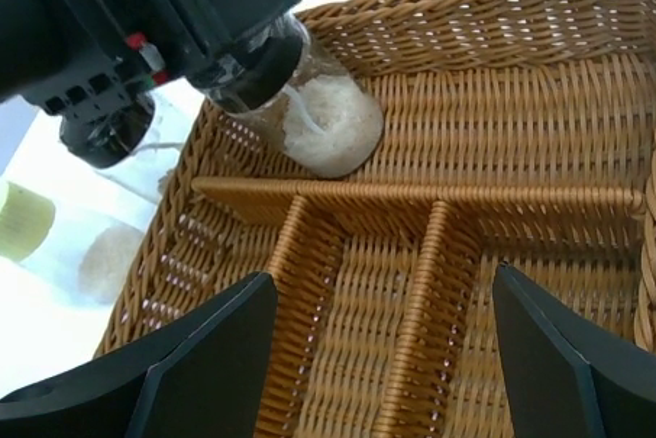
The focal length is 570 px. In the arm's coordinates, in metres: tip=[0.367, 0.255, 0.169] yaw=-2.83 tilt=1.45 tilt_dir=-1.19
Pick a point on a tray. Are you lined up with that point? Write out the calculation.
Tray: at (539, 90)
Where the gripper would land if it went straight down: (534, 397)
Offset right in the image ≈ 0.027 m
Offset up in the image ≈ 0.163 m
Image right, in the arm's axes = (cos(yaw), sin(yaw)) = (cos(-2.83), sin(-2.83)) = (-0.952, -0.307)
Image up, in the arm's axes = (-sin(yaw), cos(yaw)) = (0.307, -0.952)
Move = offset right · image right + offset up · image up = 0.027 · (-0.952, -0.307) + 0.163 · (0.307, -0.952) = (0.024, -0.163) m
New position = tip + move = (0.367, 0.255) + (0.024, -0.163) = (0.391, 0.092) m
Length of the move = √(0.024² + (-0.163)²) = 0.165 m
Lined up (within 0.02 m)? 0.165 ≥ 0.02, so no
